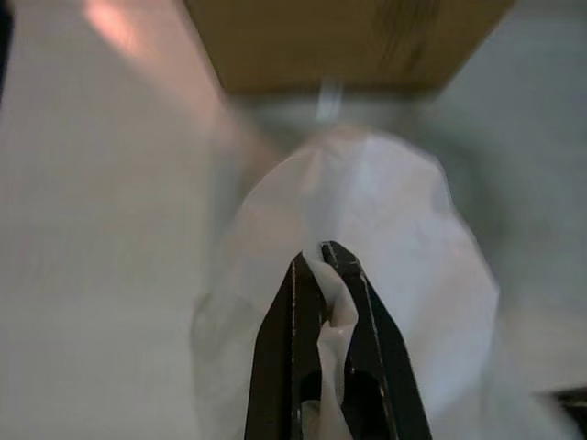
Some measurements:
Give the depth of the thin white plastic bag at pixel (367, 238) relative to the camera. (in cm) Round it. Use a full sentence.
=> Measured from the camera, the thin white plastic bag at pixel (367, 238) is 14 cm away.
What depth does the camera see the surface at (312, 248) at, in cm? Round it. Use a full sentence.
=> The depth of the surface at (312, 248) is 10 cm.
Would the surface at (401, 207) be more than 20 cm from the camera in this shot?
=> No.
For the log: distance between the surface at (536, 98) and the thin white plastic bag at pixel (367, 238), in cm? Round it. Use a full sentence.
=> The segment joining the surface at (536, 98) and the thin white plastic bag at pixel (367, 238) has a length of 93 cm.
